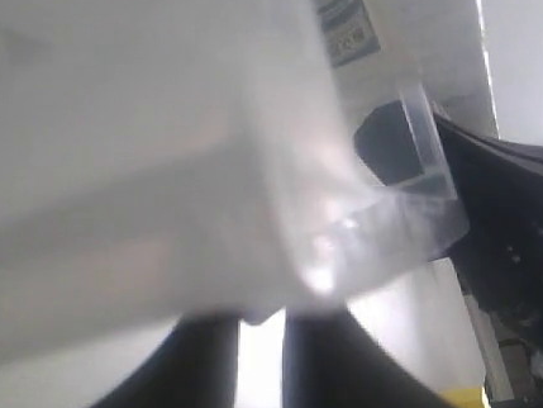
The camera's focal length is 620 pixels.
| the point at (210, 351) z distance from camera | 9 cm |
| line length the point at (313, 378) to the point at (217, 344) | 2 cm |
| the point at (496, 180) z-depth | 21 cm |
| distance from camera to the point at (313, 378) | 8 cm |
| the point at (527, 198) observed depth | 21 cm |
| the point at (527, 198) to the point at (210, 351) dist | 16 cm |
